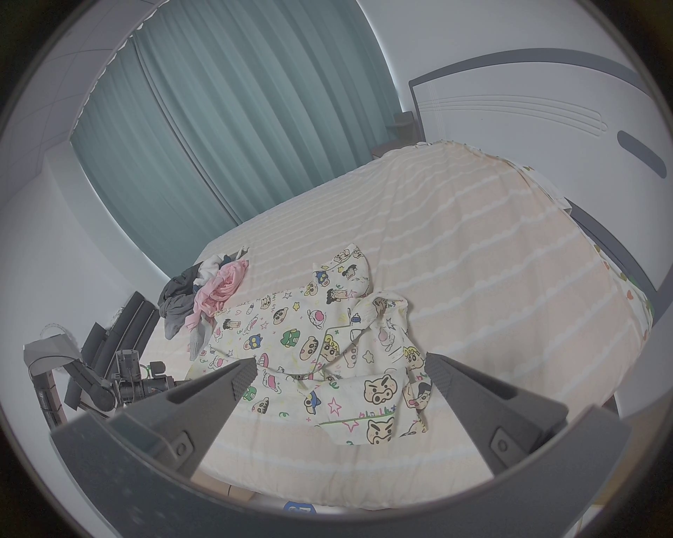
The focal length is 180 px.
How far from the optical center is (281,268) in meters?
0.627

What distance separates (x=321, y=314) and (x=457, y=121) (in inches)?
40.17

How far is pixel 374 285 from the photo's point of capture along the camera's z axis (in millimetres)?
406

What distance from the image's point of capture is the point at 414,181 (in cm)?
55.6

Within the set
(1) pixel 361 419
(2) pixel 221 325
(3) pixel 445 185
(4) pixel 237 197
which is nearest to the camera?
(1) pixel 361 419

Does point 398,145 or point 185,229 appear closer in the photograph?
point 398,145

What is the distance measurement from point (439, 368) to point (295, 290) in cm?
45.1

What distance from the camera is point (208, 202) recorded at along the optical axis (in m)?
1.466

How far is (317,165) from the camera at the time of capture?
1369 mm

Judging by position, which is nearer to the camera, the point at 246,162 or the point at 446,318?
the point at 446,318

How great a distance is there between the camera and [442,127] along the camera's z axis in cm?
73.6

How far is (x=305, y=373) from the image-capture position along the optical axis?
1.026ft

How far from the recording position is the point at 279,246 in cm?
76.2

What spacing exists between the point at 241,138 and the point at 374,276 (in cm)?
153.5

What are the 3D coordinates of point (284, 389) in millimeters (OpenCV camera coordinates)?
(-96, 221, 291)

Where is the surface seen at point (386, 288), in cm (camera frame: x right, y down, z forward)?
(10.9, 4.3, 38.9)

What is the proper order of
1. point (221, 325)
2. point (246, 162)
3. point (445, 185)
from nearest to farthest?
point (445, 185)
point (221, 325)
point (246, 162)

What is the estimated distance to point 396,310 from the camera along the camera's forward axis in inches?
12.06

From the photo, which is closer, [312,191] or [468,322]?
[468,322]

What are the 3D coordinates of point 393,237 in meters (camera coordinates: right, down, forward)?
(0.157, -0.087, 0.481)

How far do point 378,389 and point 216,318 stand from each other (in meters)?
0.554

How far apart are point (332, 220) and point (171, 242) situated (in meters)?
2.199

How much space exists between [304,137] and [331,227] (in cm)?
103.1
